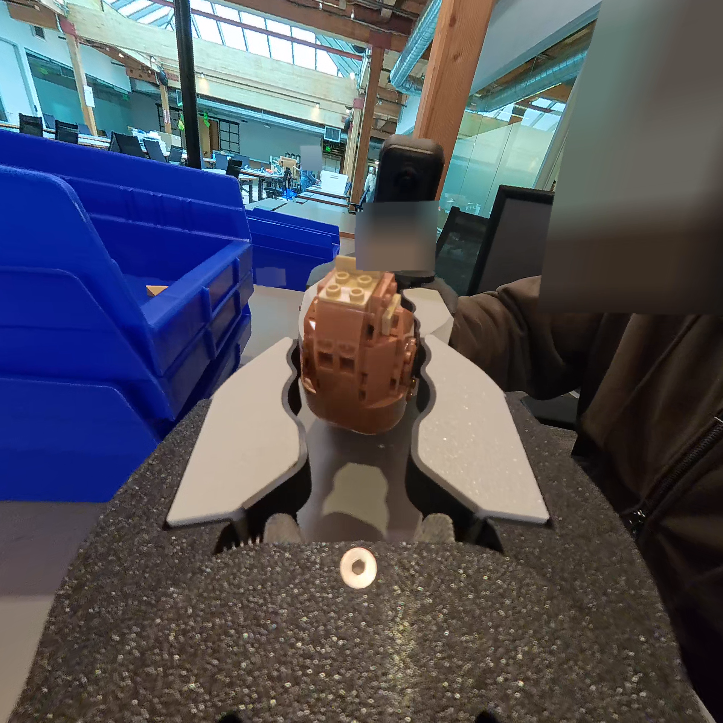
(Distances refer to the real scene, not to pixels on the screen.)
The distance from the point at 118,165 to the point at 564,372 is 511 millimeters.
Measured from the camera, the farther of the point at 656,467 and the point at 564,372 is the point at 564,372.
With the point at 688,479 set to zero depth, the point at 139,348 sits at -117 millimeters.
